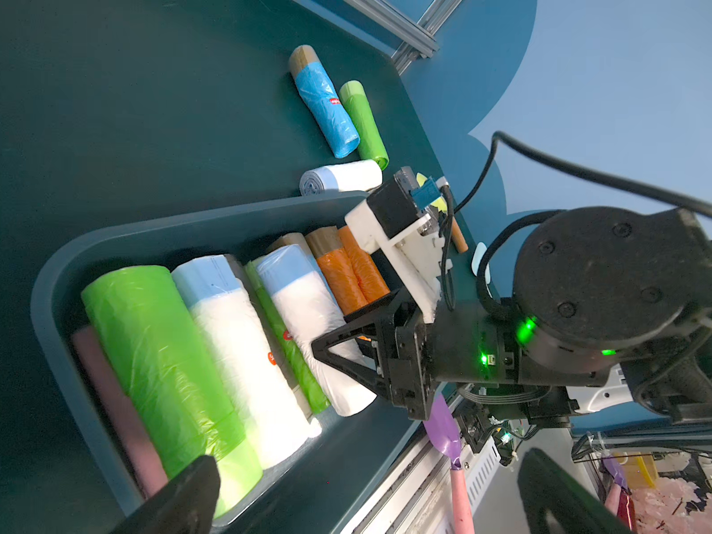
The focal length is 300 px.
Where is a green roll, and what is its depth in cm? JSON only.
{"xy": [162, 361], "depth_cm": 16.9}
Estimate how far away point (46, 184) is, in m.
0.228
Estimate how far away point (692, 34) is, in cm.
48.3
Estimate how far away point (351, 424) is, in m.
0.331
